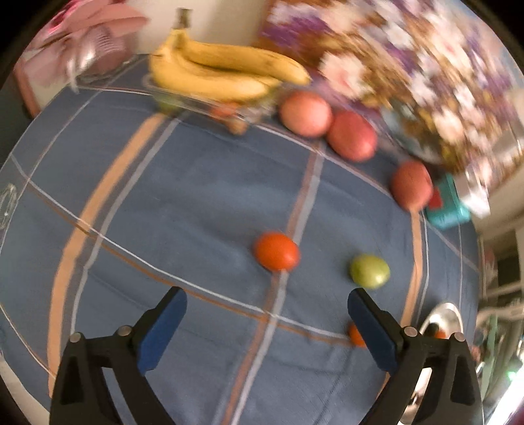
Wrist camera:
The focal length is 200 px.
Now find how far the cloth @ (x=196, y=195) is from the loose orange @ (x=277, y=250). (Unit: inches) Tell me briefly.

Taking depth into account, the loose orange @ (x=277, y=250) and the cloth @ (x=196, y=195) are 4.1 in apart.

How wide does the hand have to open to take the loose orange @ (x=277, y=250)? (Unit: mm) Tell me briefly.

The physical width of the loose orange @ (x=277, y=250) comes out to 42 mm.

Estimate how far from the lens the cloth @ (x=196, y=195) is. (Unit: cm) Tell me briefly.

The z-distance from the camera to the cloth @ (x=196, y=195) is 20.2 cm.

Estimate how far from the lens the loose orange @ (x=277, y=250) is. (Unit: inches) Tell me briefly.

The loose orange @ (x=277, y=250) has a depth from the camera of 6.8 in.

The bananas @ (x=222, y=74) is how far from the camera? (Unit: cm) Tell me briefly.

Looking through the camera, the bananas @ (x=222, y=74) is about 19.3 cm away.

